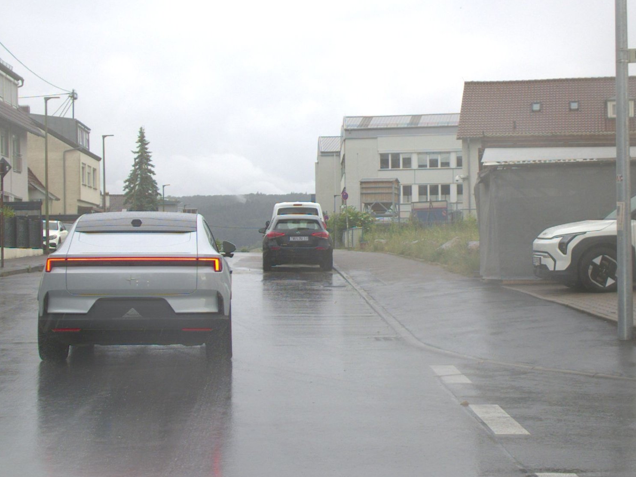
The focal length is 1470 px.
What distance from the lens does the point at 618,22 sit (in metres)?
15.8

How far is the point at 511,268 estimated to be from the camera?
25619 mm

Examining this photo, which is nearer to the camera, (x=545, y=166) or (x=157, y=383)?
(x=157, y=383)

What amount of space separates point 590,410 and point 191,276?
979 cm

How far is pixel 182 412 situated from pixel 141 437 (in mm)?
463

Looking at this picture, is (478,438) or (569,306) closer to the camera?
(478,438)

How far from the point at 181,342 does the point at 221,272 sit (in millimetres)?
799

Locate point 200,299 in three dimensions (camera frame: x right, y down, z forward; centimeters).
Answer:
(-114, 58, 1422)

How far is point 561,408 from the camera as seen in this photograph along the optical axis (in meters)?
25.2

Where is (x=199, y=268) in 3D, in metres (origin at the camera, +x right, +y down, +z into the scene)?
(-1.15, 0.29, 14.24)

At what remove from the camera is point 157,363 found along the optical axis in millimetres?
14119

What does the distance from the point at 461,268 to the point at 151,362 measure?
1743 cm

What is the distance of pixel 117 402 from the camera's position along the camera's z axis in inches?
553

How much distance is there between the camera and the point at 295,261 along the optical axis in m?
40.2

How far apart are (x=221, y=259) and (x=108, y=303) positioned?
46.3 inches

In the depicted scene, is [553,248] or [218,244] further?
[553,248]

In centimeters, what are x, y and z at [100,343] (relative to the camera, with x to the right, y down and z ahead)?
(-212, 102, 1434)

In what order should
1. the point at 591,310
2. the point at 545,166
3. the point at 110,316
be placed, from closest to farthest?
the point at 110,316 < the point at 591,310 < the point at 545,166

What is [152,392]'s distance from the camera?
1404 centimetres

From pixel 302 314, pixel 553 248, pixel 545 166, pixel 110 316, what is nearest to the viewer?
pixel 110 316

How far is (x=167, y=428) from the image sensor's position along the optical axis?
14069mm

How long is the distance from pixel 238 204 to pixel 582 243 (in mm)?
9060

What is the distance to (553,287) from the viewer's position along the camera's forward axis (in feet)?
75.8
